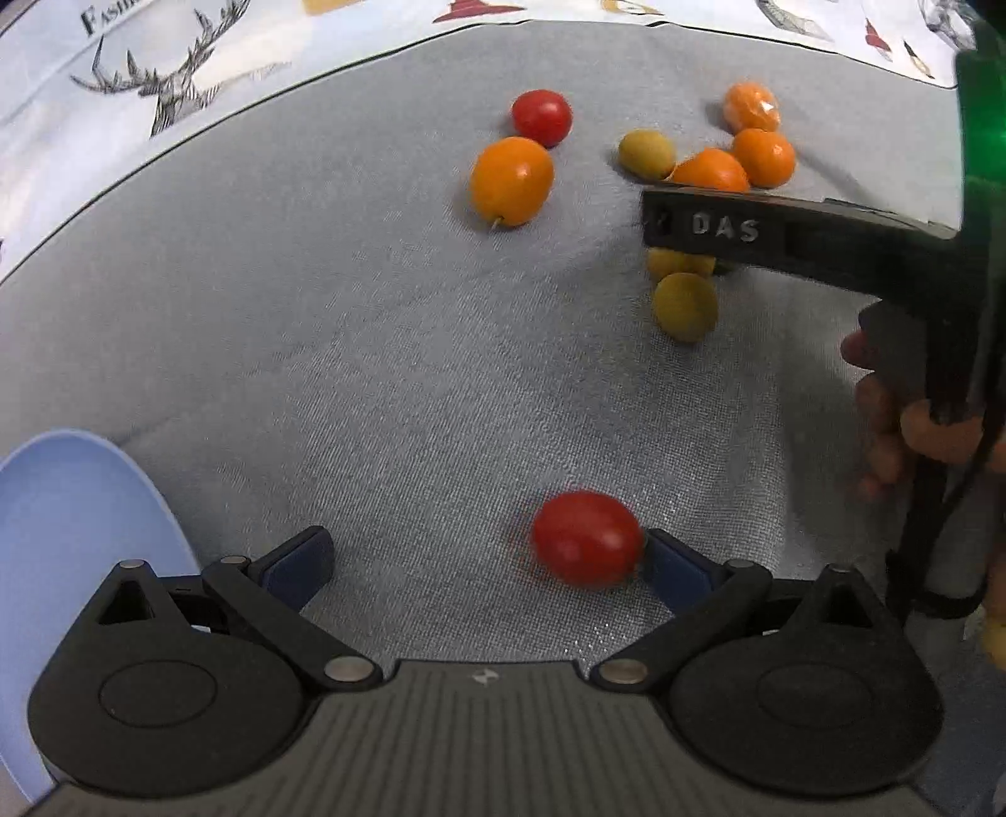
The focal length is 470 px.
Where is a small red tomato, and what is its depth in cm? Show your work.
Location: (585, 534)
Opposite edges: (581, 585), (593, 491)
Apparent size = sqrt((593 - 581)^2 + (585 - 491)^2) = 95 px
Physical size: about 2.7 cm
Distance = focal length * physical size / apparent size = 470 * 2.7 / 95 = 13.4 cm
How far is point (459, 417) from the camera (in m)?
0.157
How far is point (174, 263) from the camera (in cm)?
18.6
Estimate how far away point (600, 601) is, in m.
0.136
